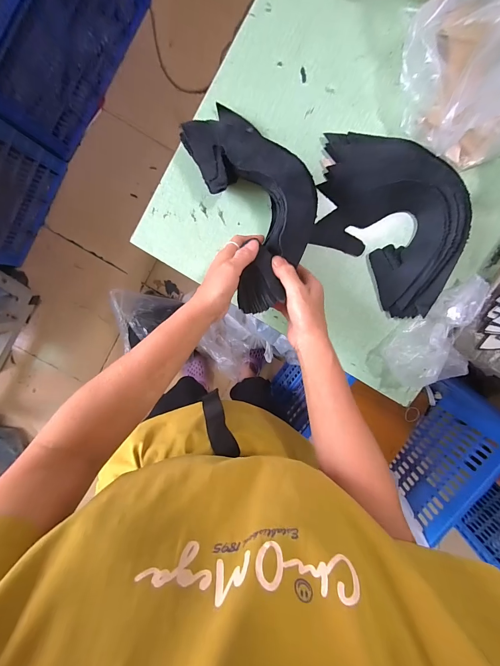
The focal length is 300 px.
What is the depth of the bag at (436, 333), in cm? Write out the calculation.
Endpoints: (371, 371), (490, 287)
Real size ≈ 22.1 cm
Size in pixels = √((490 - 371)² + (371 - 287)²) = 146 px
Depth = focal length × real size / size in pixels = 300 × 22.1 / 146 = 45.4 cm
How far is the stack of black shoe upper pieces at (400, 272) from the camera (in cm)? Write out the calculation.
Endpoints: (393, 138), (394, 318)
Real size ≈ 26.5 cm
Size in pixels = √((394 - 393)² + (318 - 138)²) = 180 px
Depth = focal length × real size / size in pixels = 300 × 26.5 / 180 = 44.2 cm
